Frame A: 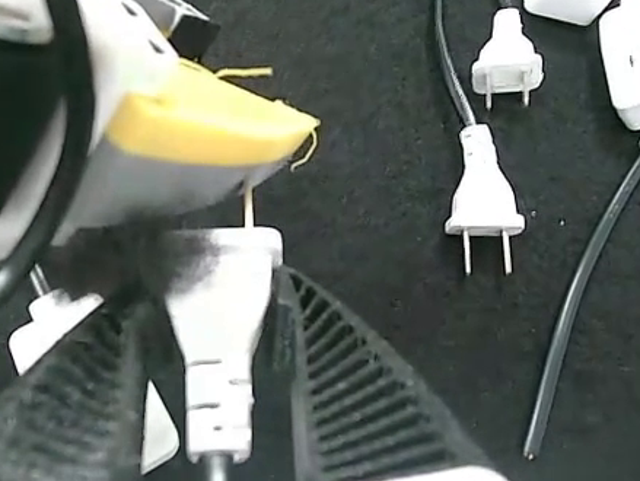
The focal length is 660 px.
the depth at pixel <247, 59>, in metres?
around 0.240m
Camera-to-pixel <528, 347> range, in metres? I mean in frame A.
around 0.223m
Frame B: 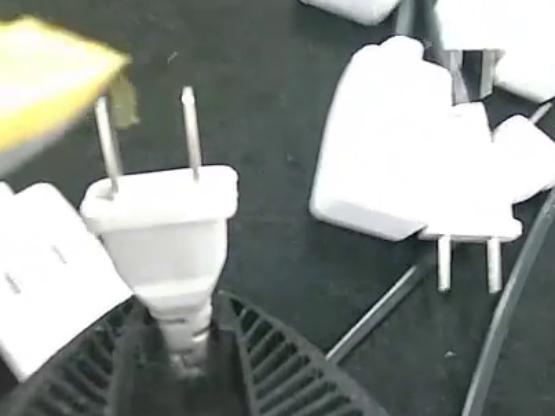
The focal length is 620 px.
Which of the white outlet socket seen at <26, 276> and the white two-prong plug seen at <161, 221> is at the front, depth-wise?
the white two-prong plug
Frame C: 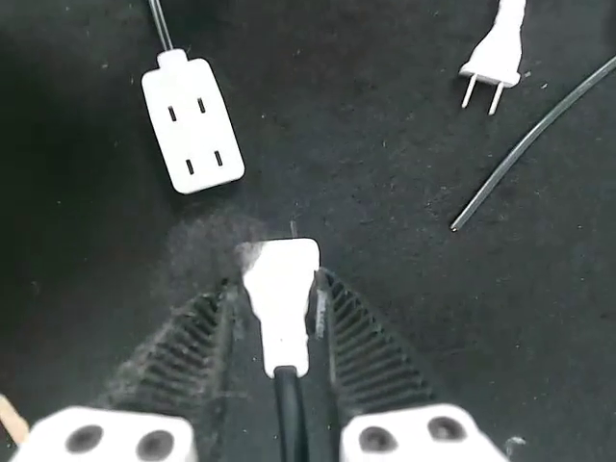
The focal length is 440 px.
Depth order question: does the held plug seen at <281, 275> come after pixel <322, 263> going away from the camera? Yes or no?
no
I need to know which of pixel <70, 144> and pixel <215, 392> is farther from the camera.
pixel <70, 144>
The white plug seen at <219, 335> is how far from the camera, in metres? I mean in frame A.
around 0.115m
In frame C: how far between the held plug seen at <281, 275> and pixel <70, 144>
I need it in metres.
around 0.119m
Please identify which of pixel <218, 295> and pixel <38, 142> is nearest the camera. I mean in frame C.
pixel <218, 295>
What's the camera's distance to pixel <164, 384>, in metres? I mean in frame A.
around 0.194m
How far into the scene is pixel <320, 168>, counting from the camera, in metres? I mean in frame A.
around 0.231m
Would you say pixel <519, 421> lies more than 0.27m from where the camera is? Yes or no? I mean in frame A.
no
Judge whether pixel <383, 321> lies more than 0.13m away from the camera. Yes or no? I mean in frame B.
yes
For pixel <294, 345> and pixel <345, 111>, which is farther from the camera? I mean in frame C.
pixel <345, 111>
